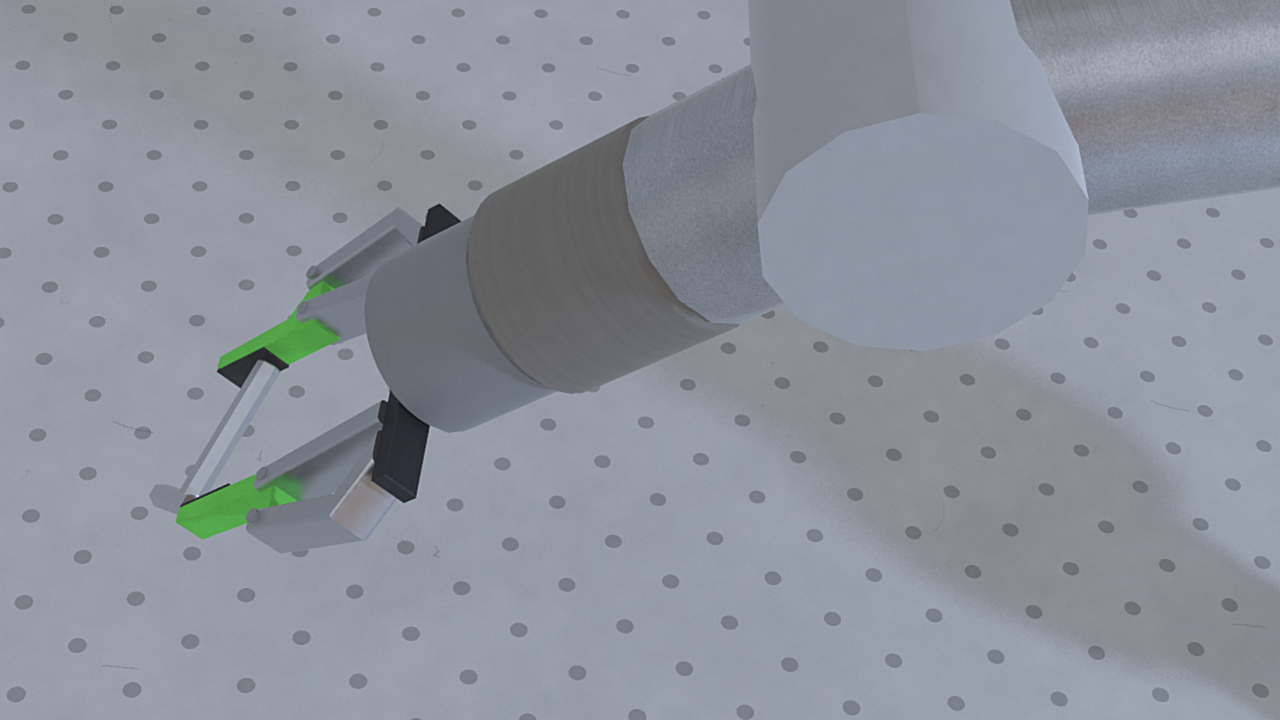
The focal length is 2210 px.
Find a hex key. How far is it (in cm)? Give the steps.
Pixel: (220, 441)
Endpoints: (164, 509), (278, 370)
Apparent span = √((278 - 164)² + (509 - 370)²) = 180 px
Actual span ≈ 5.8 cm
Depth = focal length · actual span / apparent span = 2210 · 5.8 / 180 = 71.2 cm
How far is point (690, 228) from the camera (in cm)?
57.2
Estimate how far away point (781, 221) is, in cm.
53.4
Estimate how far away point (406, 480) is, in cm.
63.4
